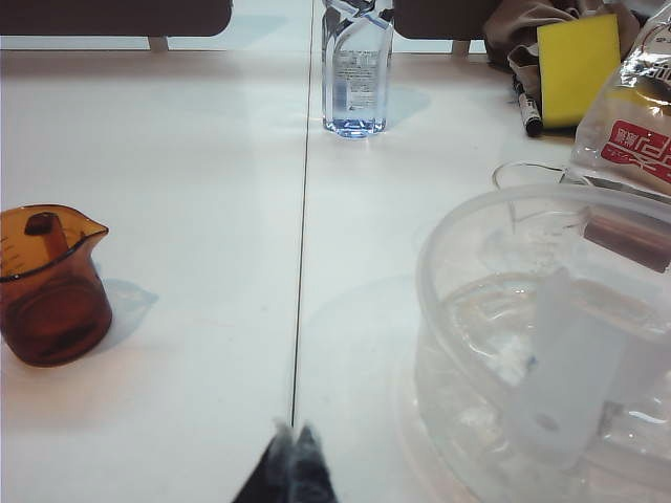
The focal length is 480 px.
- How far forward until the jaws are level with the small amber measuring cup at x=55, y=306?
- Around 0.112 m
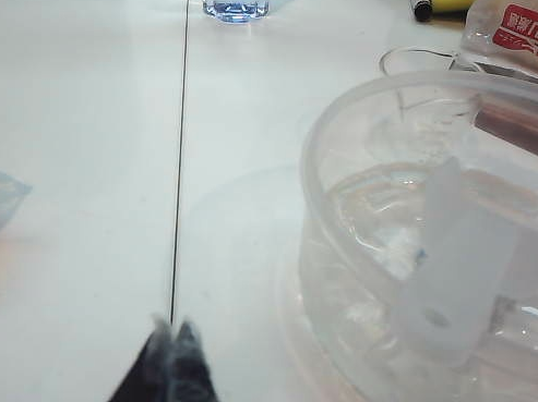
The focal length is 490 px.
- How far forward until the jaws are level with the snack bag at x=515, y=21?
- Around 0.275 m
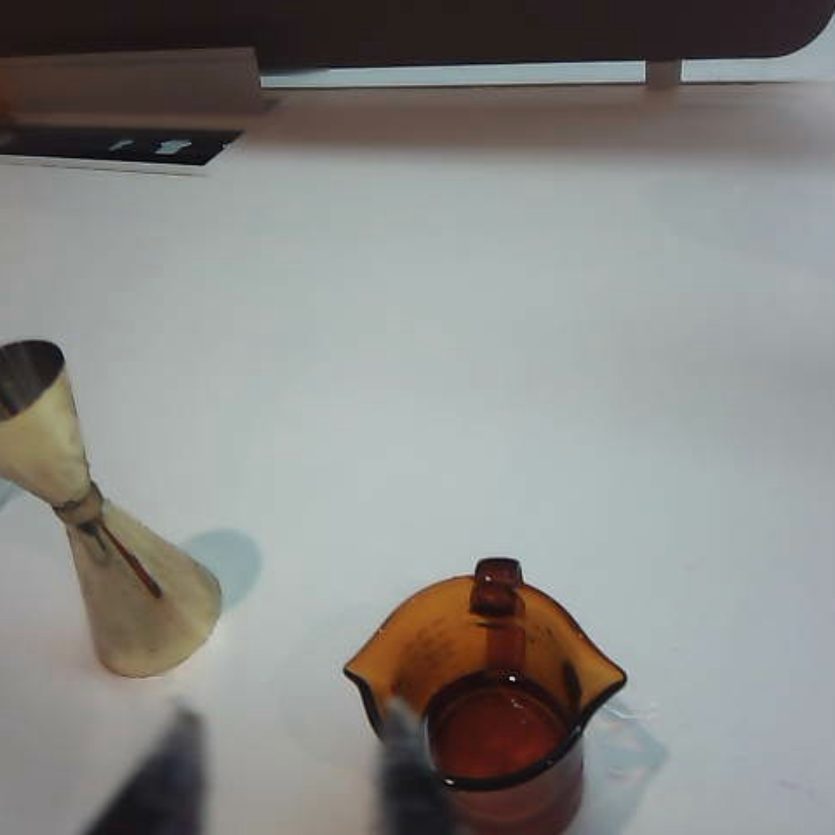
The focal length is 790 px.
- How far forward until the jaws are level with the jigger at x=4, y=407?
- Around 0.145 m
